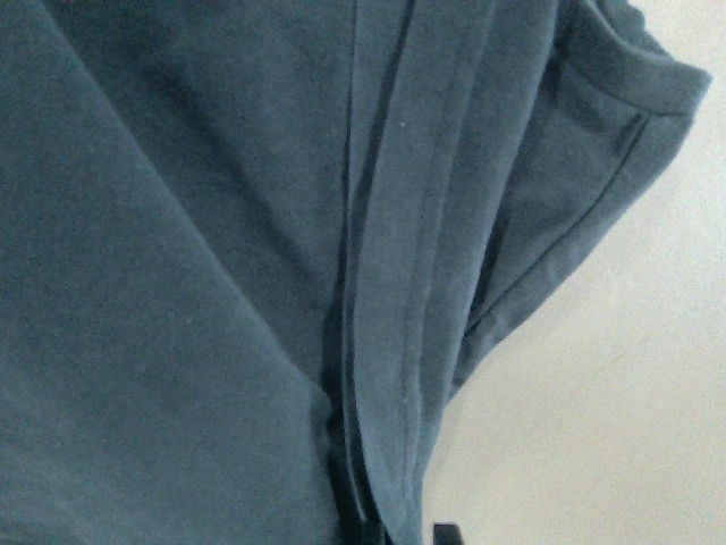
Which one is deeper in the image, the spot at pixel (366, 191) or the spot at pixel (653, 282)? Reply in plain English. the spot at pixel (653, 282)
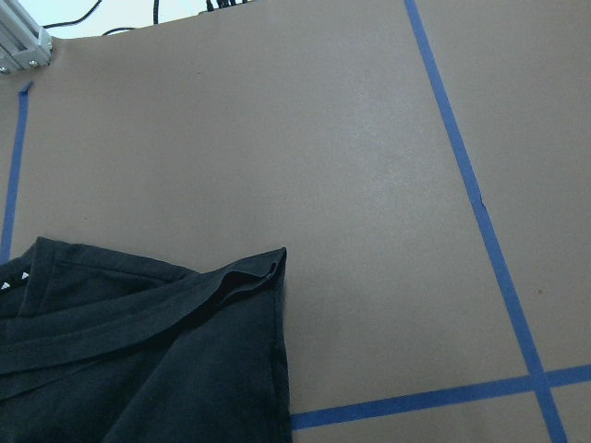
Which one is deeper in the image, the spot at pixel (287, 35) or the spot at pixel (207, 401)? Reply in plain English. the spot at pixel (287, 35)
